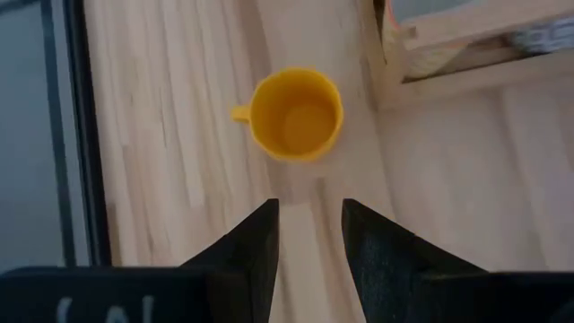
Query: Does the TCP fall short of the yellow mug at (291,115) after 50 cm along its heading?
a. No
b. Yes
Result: a
